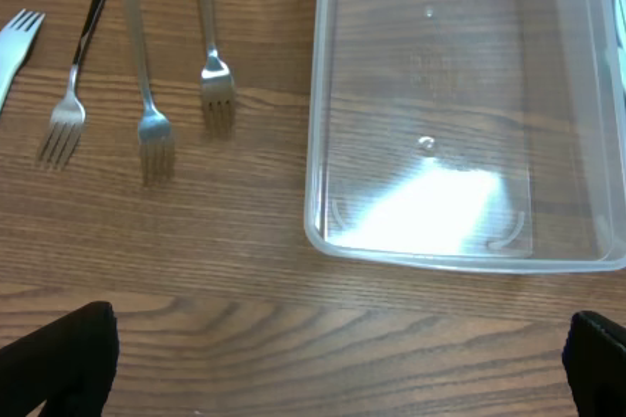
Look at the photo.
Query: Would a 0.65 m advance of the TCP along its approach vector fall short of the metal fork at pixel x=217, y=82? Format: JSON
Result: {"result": false}
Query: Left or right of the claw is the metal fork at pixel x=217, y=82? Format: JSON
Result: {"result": "left"}
